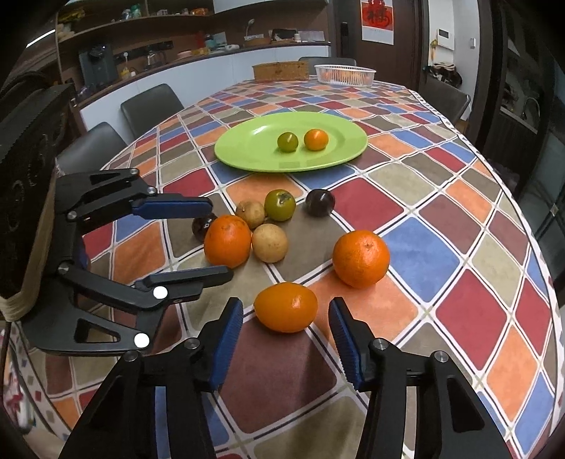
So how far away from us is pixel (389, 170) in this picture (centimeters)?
24.2 cm
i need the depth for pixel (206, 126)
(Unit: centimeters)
41.6 cm
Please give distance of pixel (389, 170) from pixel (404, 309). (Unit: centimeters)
18.3 cm
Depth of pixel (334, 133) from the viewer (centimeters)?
30.1 cm
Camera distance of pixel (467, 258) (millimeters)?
150 mm
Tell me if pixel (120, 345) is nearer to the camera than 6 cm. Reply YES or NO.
NO
